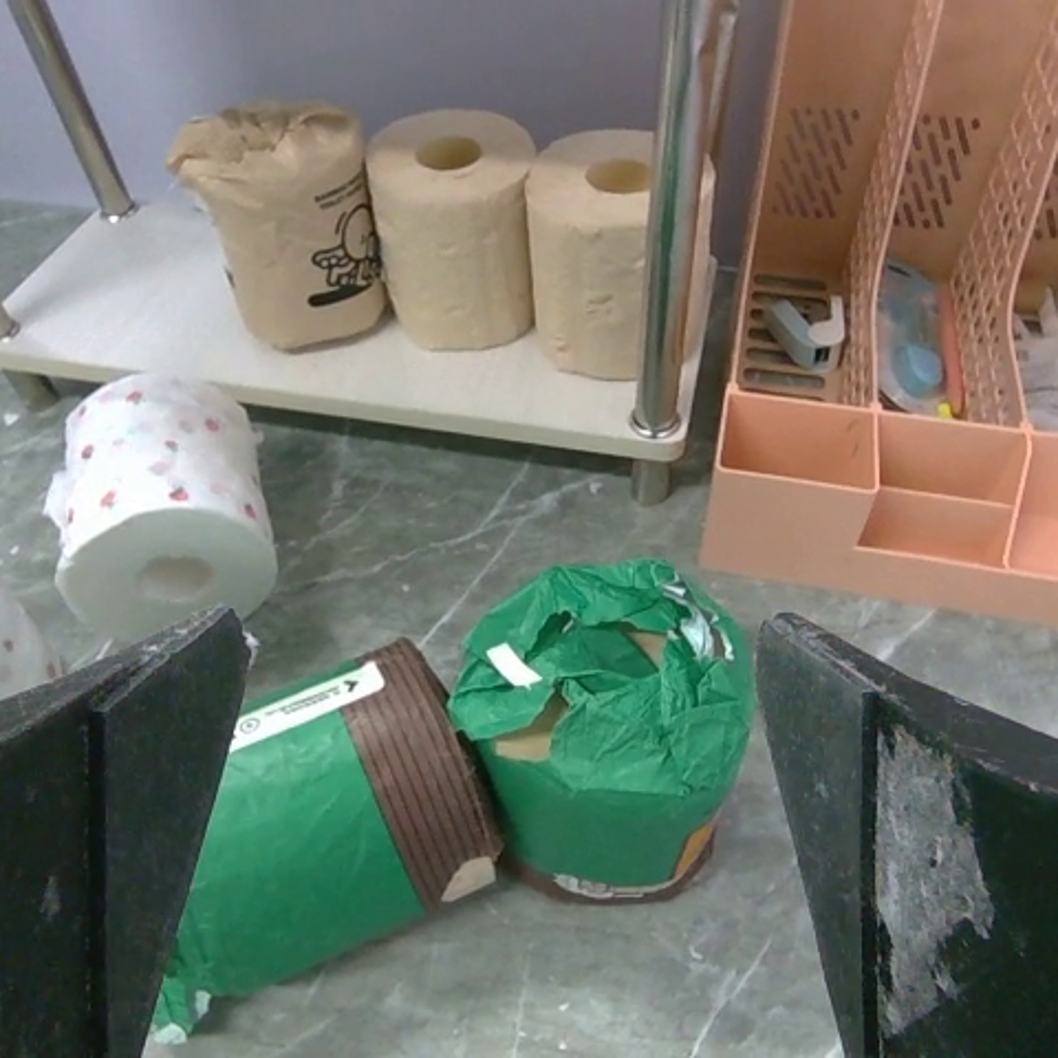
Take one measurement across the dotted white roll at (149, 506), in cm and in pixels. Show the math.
Real size ≈ 10.8 cm
Edge pixels: (52, 522), (261, 488)
Size in the image = √((261 − 52)² + (522 − 488)²) = 212 px
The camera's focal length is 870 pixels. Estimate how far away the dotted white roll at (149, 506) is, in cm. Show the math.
Depth = focal length × real size ÷ size in the image = 870 × 10.8 ÷ 212 = 44.3 cm
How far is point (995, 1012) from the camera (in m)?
0.080
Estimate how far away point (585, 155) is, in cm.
50.9
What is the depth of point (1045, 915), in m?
0.070
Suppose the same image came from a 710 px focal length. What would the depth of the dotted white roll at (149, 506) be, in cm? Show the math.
Depth = focal length × real size ÷ size in the image = 710 × 10.8 ÷ 212 = 36.2 cm
